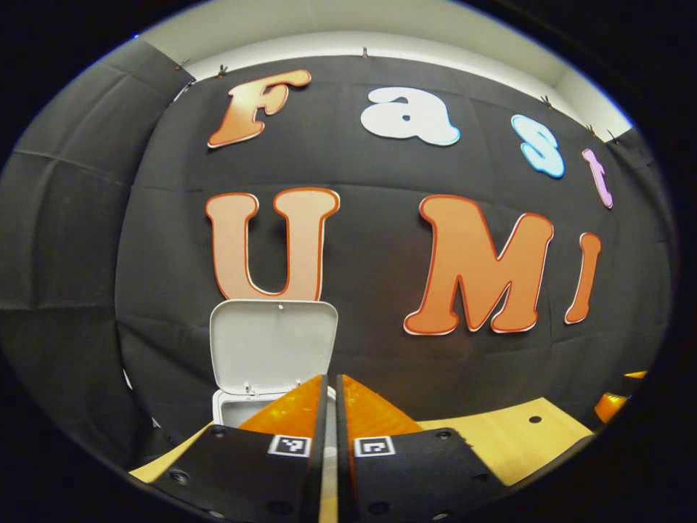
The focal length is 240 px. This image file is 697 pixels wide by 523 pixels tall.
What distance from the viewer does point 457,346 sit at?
470mm

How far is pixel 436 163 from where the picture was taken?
1.469 feet

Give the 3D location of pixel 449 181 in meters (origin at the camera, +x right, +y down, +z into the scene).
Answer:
(0.220, -0.196, 0.443)

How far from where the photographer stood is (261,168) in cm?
48.4

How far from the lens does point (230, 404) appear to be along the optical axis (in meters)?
0.29

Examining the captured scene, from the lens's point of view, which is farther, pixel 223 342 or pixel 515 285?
pixel 515 285

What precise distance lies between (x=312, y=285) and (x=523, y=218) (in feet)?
1.66

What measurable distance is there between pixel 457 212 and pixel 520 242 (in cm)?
17.8

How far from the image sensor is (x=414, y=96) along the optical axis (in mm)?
460

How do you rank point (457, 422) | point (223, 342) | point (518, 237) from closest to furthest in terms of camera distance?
point (223, 342), point (518, 237), point (457, 422)

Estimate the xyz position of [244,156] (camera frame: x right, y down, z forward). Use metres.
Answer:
(-0.256, -0.304, 0.488)

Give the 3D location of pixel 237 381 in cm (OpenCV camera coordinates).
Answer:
(-18.7, 23.5, 31.5)

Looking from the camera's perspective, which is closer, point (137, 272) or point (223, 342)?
point (223, 342)

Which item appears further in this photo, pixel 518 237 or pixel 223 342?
pixel 518 237

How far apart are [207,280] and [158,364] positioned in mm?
376

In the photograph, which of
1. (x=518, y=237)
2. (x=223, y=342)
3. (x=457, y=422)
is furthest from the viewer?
(x=457, y=422)

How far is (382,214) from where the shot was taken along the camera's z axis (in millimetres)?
453

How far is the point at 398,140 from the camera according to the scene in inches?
18.15

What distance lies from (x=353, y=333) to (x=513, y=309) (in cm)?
38.6

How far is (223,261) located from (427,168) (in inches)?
20.62

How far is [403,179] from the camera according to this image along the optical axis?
17.78 inches

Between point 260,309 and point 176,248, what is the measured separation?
1.205 feet

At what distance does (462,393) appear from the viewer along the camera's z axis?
0.49 meters
